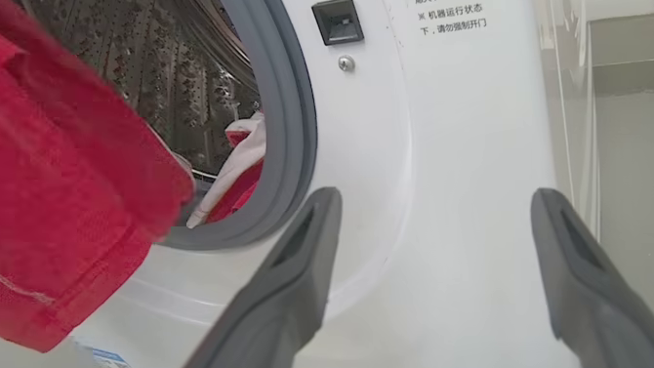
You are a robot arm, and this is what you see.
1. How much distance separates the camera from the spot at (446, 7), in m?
Approximately 0.175 m.
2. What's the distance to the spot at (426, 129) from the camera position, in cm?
Approximately 21.6 cm.
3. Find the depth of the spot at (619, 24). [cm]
Approximately 82.2 cm.
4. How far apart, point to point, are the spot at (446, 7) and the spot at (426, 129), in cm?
Approximately 6.0 cm.
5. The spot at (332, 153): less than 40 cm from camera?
Yes.
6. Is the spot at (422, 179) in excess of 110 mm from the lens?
Yes.
